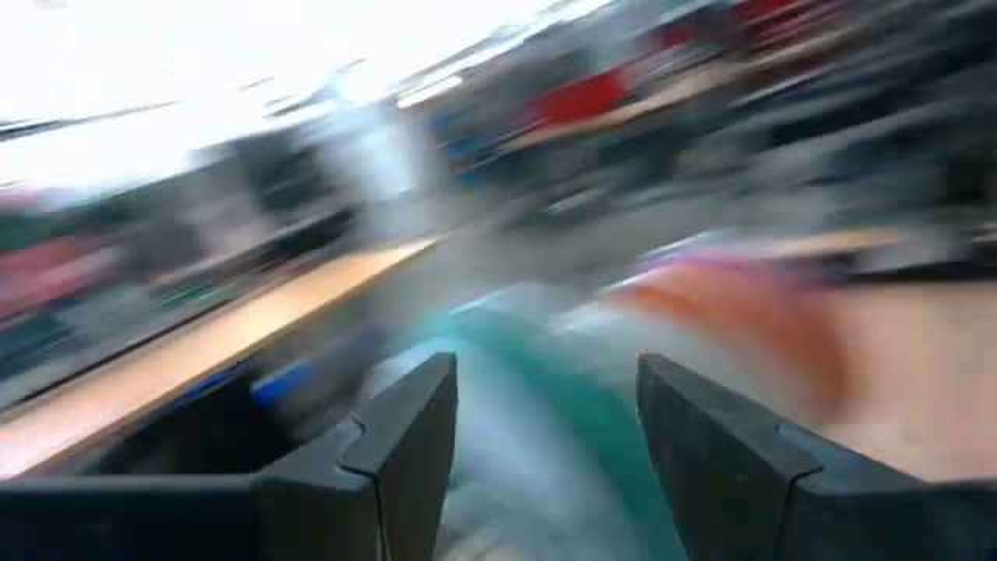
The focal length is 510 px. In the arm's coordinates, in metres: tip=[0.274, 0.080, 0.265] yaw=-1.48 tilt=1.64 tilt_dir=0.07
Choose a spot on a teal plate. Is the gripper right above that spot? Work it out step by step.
Teal plate: at (530, 388)
Going straight down, the gripper lands: below the image
Offset right in the image ≈ -0.016 m
Offset up in the image ≈ 0.112 m
Image right, in the arm's axes = (cos(yaw), sin(yaw)) = (cos(-1.48), sin(-1.48)) = (0.091, -0.996)
Image up, in the arm's axes = (-sin(yaw), cos(yaw)) = (0.996, 0.091)
Move = offset right · image right + offset up · image up = -0.016 · (0.091, -0.996) + 0.112 · (0.996, 0.091) = (0.110, 0.026) m
Goal = tip + move = (0.274, 0.080) + (0.110, 0.026) = (0.384, 0.106) m
Distance to move = √(0.110² + 0.026²) = 0.113 m
Lined up (within 0.02 m)? 0.113 ≥ 0.02, so no
